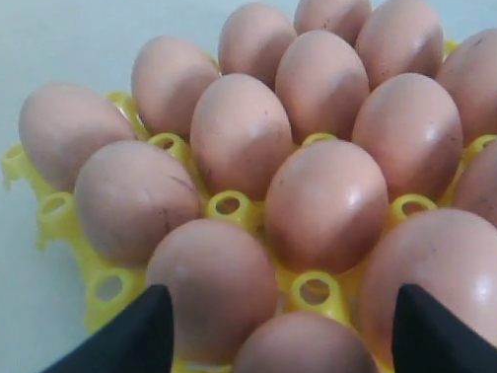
Would the centre of the photo get closer to the smooth tan-brown oval egg @ (136, 193) if the smooth tan-brown oval egg @ (136, 193) were nudged slightly rightward?
A: no B: yes
Answer: B
Is the smooth tan-brown oval egg @ (136, 193) farther from the left or right edge of the photo?
A: left B: right
Answer: B
In OpenGL-style texture coordinates with v = 0 at the bottom of the image, which has the smaller v, the smooth tan-brown oval egg @ (136, 193) or the brown egg @ (68, 121)?
A: the smooth tan-brown oval egg B: the brown egg
Answer: A
